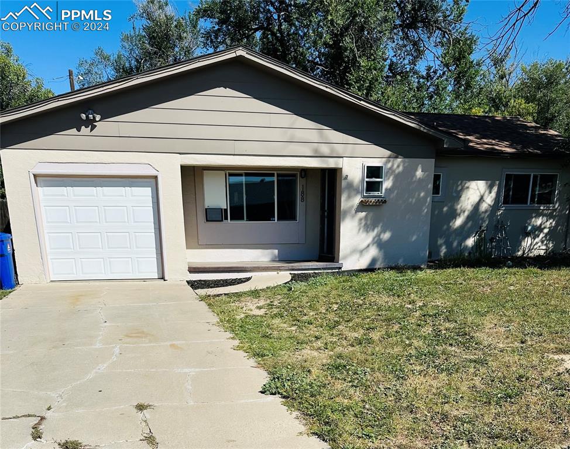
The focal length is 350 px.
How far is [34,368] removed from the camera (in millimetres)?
3865

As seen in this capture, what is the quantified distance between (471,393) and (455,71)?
16.7 m

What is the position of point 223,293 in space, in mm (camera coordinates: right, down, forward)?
(-1242, 1409, 7027)

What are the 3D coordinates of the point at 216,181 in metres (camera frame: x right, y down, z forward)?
(-1.72, -1.09, 8.73)

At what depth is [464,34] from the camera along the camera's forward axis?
15492 mm

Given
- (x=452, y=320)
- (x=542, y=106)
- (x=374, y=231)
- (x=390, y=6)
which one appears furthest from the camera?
(x=542, y=106)

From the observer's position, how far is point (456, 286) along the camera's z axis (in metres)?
6.84

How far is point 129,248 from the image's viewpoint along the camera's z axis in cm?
752

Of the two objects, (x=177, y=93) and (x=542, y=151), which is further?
(x=542, y=151)

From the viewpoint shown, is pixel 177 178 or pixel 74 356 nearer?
pixel 74 356

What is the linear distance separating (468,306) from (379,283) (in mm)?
1811

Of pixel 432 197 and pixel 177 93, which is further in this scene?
pixel 432 197

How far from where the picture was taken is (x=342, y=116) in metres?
7.99

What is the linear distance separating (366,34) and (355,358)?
1528 centimetres

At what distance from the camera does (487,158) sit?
9602mm

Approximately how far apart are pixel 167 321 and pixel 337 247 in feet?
14.9

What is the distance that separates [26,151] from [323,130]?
242 inches

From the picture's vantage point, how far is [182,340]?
470cm

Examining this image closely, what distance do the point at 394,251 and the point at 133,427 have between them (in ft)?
23.7

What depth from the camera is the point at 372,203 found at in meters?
8.37

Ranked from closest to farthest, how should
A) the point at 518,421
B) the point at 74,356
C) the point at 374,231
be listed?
1. the point at 518,421
2. the point at 74,356
3. the point at 374,231

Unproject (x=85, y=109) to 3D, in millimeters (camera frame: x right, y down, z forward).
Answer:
(-3969, -2291, 6891)

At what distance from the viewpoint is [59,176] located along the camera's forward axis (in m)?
7.02
